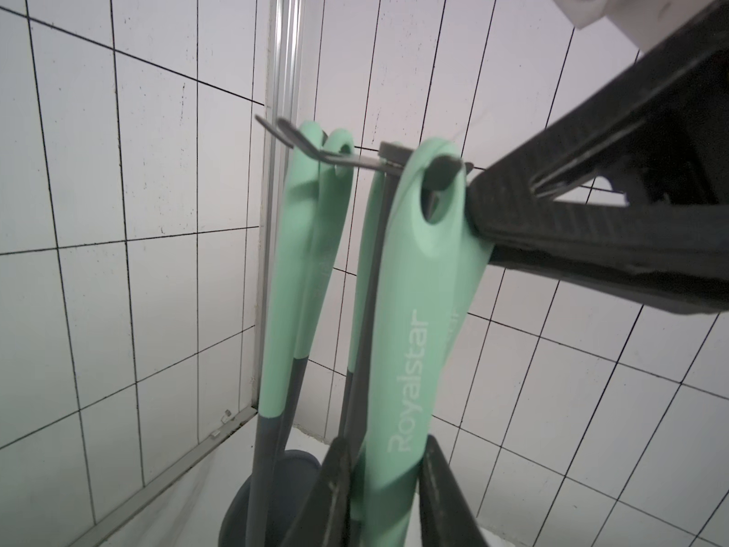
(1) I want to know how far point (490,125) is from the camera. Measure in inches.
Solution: Roughly 13.4 in.
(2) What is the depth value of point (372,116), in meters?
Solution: Point (372,116) sits about 0.397 m away.
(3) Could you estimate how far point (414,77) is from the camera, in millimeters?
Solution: Depth: 365 mm.
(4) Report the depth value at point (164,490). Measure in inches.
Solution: Point (164,490) sits about 15.3 in away.
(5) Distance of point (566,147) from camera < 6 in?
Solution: Yes
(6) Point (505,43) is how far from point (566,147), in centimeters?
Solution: 33.3 cm or so.
